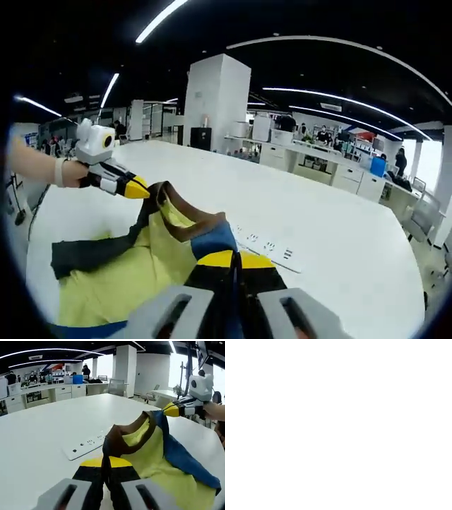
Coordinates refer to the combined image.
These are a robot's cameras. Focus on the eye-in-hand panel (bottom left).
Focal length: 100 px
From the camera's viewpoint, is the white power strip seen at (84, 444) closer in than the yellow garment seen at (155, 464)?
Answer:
No.
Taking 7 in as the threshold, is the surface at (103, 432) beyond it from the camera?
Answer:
Yes.
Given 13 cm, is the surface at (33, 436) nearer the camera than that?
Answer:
No.
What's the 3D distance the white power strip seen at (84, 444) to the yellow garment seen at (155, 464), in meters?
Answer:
0.205 m.
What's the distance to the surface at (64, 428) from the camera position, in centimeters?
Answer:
34.8 cm.
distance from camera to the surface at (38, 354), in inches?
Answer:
110.7 in.
